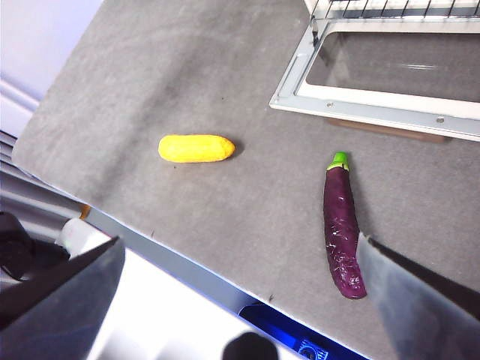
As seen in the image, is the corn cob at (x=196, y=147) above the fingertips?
Yes.
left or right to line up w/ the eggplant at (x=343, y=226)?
That's right.
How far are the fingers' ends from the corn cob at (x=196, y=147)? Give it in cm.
Around 38.1 centimetres, I'd say.
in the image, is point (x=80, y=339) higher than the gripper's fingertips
No.
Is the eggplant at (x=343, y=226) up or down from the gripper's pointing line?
It's down.
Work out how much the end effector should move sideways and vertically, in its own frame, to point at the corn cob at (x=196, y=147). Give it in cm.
It's 7.1 centimetres to the left and 6.2 centimetres down in the gripper's frame.
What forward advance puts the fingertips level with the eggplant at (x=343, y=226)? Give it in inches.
8.1 inches or so.
